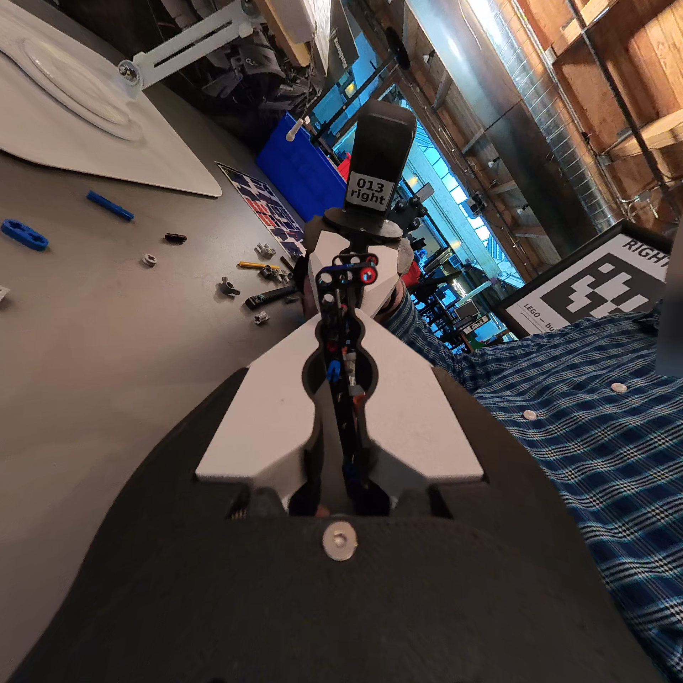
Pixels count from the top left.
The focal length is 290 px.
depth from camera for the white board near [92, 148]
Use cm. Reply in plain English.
Somewhere near 20.0 cm.
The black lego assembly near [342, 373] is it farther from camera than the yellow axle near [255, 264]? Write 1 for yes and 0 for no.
0
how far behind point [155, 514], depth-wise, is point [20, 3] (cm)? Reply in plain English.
Just about 18.2 cm.
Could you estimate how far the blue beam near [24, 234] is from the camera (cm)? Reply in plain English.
About 12.9 cm.
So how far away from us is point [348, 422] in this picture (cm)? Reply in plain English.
Estimated at 11.7 cm.
